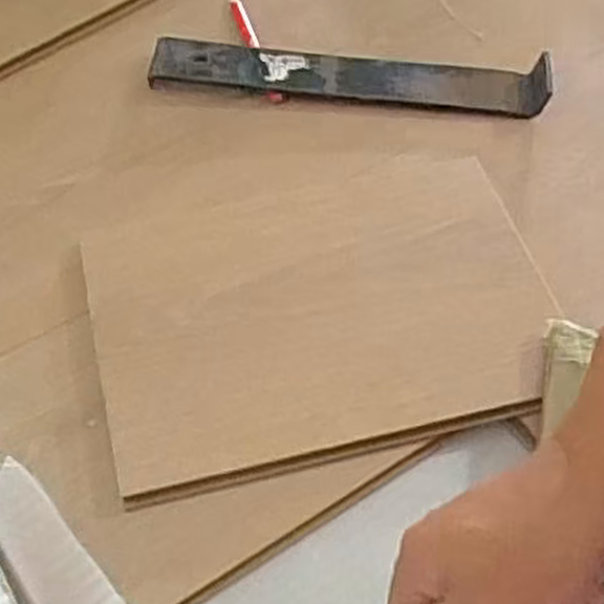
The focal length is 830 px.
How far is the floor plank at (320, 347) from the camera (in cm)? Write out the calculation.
Opposite edges: (99, 377), (537, 267)
Actual size ≈ 30.8 cm
Size in pixels = √((537 - 99)² + (377 - 267)²) = 452 px
Depth = focal length × actual size / size in pixels = 830 × 30.8 / 452 = 56.6 cm
